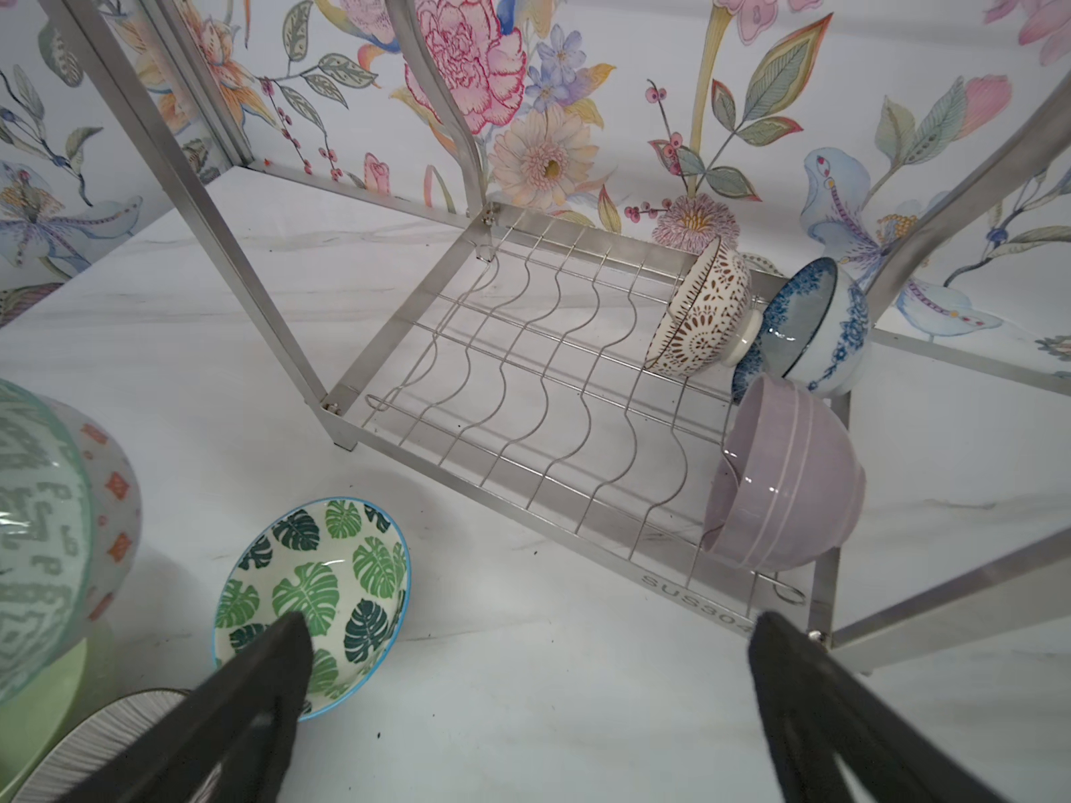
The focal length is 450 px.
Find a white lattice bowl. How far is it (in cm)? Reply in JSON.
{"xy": [700, 312], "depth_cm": 32.1}
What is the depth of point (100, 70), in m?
0.185
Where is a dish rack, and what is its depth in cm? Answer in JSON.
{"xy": [228, 247], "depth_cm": 25.1}
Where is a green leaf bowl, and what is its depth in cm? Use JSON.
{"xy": [318, 590], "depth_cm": 32.6}
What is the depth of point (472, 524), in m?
0.360
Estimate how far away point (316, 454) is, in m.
0.405
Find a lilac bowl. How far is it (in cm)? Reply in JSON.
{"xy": [784, 480], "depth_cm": 22.9}
